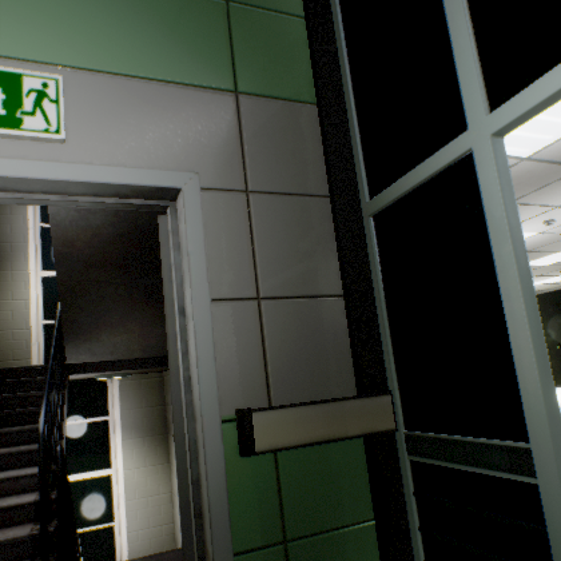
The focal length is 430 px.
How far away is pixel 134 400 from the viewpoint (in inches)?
283

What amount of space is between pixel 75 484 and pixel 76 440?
0.71 meters

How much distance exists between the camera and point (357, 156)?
222 cm

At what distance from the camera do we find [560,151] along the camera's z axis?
480cm

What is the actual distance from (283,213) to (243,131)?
0.43 metres

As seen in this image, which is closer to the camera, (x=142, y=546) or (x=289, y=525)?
(x=289, y=525)

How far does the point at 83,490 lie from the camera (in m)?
6.67

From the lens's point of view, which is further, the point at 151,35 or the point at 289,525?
the point at 151,35

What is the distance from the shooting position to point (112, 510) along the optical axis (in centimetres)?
677

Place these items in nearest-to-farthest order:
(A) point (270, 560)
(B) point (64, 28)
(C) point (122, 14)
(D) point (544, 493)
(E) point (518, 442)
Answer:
(D) point (544, 493) < (E) point (518, 442) < (A) point (270, 560) < (B) point (64, 28) < (C) point (122, 14)

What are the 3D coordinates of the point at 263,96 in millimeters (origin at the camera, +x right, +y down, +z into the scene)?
(-93, -880, 2157)

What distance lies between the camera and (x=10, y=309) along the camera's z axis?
679 centimetres

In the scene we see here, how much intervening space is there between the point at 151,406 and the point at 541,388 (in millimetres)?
6973

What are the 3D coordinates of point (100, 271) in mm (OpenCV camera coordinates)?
(-1905, -77, 4402)

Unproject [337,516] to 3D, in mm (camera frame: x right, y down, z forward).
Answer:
(236, 1009, 1759)

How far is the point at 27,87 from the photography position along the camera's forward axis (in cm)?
167

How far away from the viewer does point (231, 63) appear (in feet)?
6.99

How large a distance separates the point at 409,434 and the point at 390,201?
3.43 feet

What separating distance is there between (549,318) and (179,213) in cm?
1639

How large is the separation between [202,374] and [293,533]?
0.75 meters

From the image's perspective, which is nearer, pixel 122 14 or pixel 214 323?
pixel 214 323

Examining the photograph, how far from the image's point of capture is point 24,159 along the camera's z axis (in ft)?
5.25

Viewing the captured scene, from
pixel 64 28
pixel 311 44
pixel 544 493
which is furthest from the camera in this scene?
pixel 311 44
